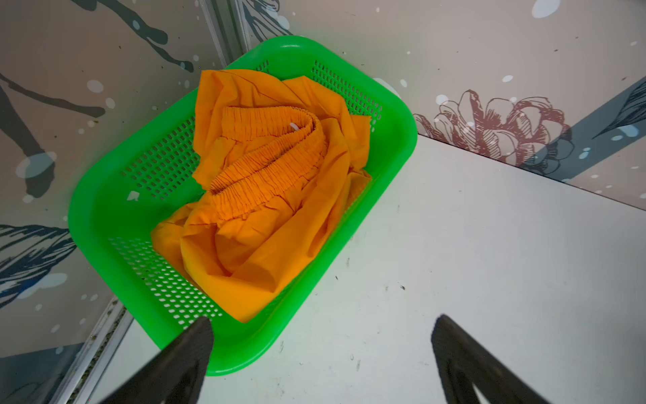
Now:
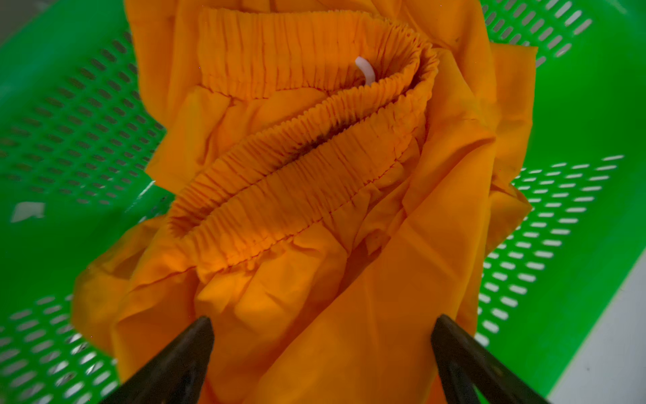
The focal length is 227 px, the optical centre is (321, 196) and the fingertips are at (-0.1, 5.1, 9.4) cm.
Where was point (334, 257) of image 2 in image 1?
[285, 212]
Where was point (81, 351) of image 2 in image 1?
[159, 259]
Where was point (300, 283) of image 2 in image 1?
[269, 223]
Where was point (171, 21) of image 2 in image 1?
[211, 111]
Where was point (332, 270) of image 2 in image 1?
[285, 217]
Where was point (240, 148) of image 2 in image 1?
[241, 159]
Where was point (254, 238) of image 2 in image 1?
[246, 203]
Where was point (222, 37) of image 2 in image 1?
[233, 117]
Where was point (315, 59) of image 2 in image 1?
[272, 124]
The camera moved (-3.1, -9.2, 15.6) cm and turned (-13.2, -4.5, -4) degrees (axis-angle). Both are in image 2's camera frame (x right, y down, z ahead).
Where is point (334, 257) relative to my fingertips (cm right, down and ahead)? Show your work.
Match in image 1: (285, 212)
Lens distortion: small
Without the rotation = (285, 212) rotated by (13.2, 4.5, 4) degrees = (304, 158)
Disparity in y = 158 - 257 = -99 px
Pixels from centre = 158 - 196 = -38 px
Depth = (focal length * move down - pixels from centre * move ahead) / disparity = (227 * (-9.2) - (-38) * 15.6) / (-99) = (-2088.4 - (-592.8)) / (-99) = -1495.6 / (-99) = 15.1 cm
Right of the camera ~ 0.8 cm
Down from the camera ~ 3.8 cm
From the fingertips = (right, down, depth) - fingertips = (0.8, 3.8, 15.1) - (-0.1, 5.1, 9.4) = (0.9, -1.3, 5.7) cm
Would closing now pinch that exact spot? no
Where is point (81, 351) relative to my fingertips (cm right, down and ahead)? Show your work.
Match in image 1: (159, 259)
Lens distortion: small
Without the rotation = (159, 259) rotated by (13.2, 4.5, 4) degrees = (187, 194)
Disparity in y = 194 - 351 = -157 px
Pixels from centre = 194 - 196 = -2 px
Depth = (focal length * move down - pixels from centre * move ahead) / disparity = (227 * (-9.2) - (-2) * 15.6) / (-157) = (-2088.4 - (-31.2)) / (-157) = -2057.2 / (-157) = 13.1 cm
Right of the camera ~ -13.9 cm
Down from the camera ~ 8.4 cm
From the fingertips = (right, down, depth) - fingertips = (-13.9, 8.4, 13.1) - (-0.1, 5.1, 9.4) = (-13.8, 3.3, 3.7) cm
Would closing now pinch that exact spot? no
